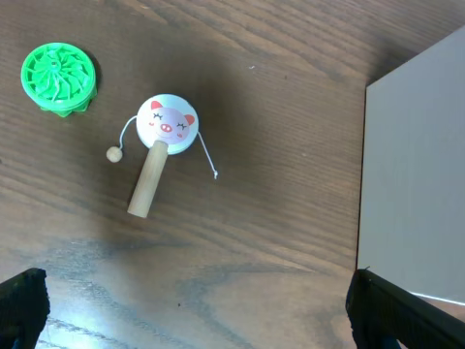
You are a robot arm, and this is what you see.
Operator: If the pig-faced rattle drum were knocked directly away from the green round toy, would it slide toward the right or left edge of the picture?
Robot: right
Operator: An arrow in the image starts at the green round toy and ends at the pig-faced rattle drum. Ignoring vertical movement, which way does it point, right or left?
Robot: right
